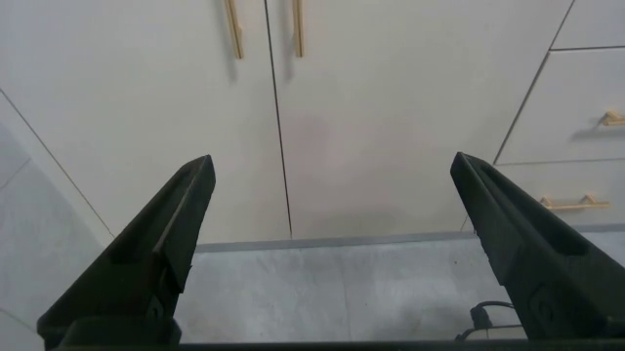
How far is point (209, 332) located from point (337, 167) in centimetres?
45.7

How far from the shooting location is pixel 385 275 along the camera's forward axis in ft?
2.544

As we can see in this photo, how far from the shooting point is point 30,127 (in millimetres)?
493

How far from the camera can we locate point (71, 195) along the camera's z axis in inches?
23.32

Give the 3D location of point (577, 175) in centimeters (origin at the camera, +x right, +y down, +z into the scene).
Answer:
(54.6, -0.4, 64.0)

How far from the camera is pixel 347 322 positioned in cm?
69.6

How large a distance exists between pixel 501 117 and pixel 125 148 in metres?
0.626

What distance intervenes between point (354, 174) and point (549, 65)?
1.121 feet

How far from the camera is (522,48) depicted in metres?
0.445

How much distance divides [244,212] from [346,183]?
212mm

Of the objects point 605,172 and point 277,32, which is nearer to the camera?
point 277,32

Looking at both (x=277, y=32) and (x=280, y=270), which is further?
(x=280, y=270)

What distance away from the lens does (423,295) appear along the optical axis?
741 mm

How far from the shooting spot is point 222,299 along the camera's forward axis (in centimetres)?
72.8

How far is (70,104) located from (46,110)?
0.042 m

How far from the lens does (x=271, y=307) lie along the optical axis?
0.718m

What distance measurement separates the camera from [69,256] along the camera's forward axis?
60.5 cm

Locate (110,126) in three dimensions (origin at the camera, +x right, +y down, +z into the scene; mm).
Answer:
(-310, -79, 490)

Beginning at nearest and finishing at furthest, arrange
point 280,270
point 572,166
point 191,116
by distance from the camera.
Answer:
point 191,116 → point 572,166 → point 280,270

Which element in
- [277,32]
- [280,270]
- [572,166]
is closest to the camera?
[277,32]

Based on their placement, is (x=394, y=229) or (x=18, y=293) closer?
(x=18, y=293)

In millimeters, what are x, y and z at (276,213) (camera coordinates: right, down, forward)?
(-69, 73, 647)

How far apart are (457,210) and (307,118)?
41.3 cm
